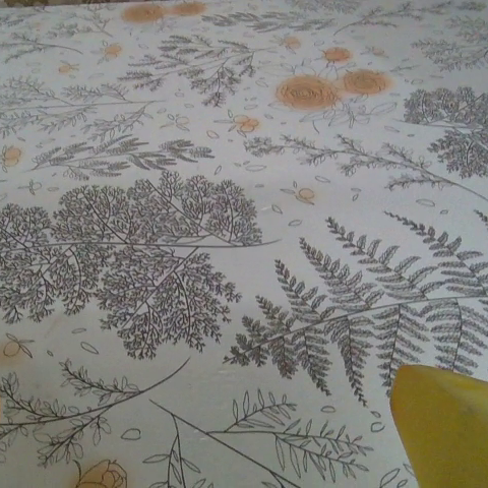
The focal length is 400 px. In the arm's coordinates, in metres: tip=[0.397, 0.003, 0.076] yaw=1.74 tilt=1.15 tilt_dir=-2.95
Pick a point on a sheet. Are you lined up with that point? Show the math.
Sheet: at (192, 219)
Spot straight below the gripper: (202, 450)
Error right in the picture ~ -0.002 m
Error up in the picture ~ 0.107 m
Picture right, in the arm's axes = (cos(yaw), sin(yaw)) = (cos(1.74), sin(1.74)) = (-0.168, 0.986)
Picture up, in the arm's axes = (-sin(yaw), cos(yaw)) = (-0.986, -0.168)
Move = error right * picture right + error up * picture up = -0.002 * (-0.168, 0.986) + 0.107 * (-0.986, -0.168) = (-0.105, -0.020) m
Target = tip + move = (0.397, 0.003) + (-0.105, -0.020) = (0.292, -0.017) m
Distance to move = sqrt((-0.105)**2 + (-0.020)**2) = 0.107 m
Lined up (within 0.02 m)? 0.107 >= 0.02, so no
